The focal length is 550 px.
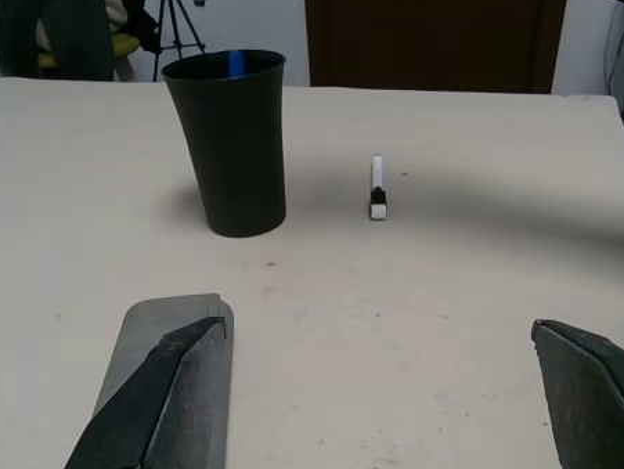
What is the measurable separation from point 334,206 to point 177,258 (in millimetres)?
128

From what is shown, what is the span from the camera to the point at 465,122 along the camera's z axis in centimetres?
58.0

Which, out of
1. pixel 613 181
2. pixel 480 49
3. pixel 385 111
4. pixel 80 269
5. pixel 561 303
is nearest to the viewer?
pixel 561 303

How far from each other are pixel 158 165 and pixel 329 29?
1531mm

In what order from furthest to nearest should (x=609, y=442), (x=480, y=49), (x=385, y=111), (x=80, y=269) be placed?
(x=480, y=49) → (x=385, y=111) → (x=80, y=269) → (x=609, y=442)

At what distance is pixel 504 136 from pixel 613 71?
155.0cm

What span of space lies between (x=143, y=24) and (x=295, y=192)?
59.65 inches

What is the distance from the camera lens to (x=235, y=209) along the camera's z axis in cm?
38.9

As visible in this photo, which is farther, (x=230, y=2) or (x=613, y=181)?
(x=230, y=2)

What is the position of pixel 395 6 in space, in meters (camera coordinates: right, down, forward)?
(0.274, -0.746, 1.824)

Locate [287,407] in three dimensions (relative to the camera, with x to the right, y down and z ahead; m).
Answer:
(-0.012, 0.083, 0.258)

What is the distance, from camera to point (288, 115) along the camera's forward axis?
645 millimetres

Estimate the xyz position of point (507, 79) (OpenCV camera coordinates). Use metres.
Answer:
(0.647, -0.513, 1.817)

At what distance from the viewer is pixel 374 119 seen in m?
0.608

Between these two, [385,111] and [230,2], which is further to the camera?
[230,2]

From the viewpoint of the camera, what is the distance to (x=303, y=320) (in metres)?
0.314

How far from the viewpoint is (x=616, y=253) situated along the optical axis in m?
0.346

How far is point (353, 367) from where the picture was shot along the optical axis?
10.91 inches

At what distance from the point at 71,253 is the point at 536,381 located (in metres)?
0.325

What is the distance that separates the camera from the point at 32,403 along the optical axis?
272 mm

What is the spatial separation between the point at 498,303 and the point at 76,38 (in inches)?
61.31

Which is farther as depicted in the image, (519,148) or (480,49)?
(480,49)

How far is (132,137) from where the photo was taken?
2.017 ft
